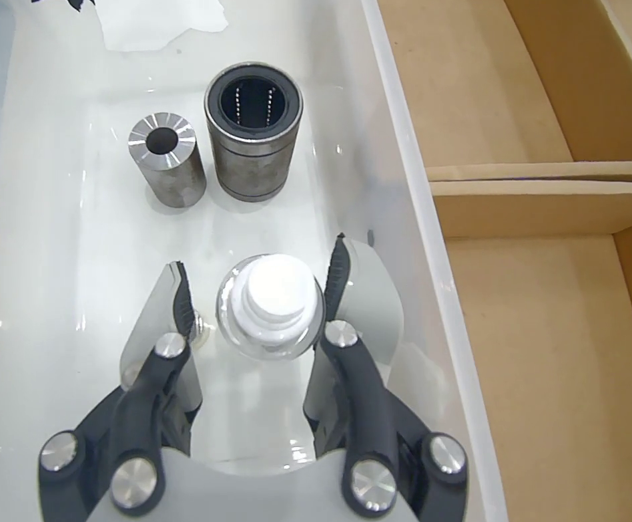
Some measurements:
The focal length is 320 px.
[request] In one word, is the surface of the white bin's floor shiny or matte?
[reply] Shiny
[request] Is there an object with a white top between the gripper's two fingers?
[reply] Yes, an object with a white top sits between the two fingers.
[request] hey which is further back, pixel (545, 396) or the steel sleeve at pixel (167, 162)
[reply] pixel (545, 396)
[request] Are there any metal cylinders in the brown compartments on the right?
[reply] No, they look empty.
